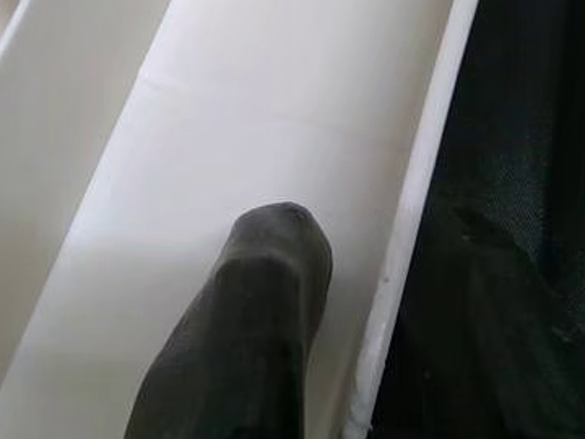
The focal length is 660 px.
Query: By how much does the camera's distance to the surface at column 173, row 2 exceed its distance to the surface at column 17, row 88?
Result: 2.0 inches
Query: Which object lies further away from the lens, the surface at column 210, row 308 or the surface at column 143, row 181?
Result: The surface at column 143, row 181
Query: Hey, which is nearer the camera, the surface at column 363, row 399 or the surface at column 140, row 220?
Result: The surface at column 363, row 399
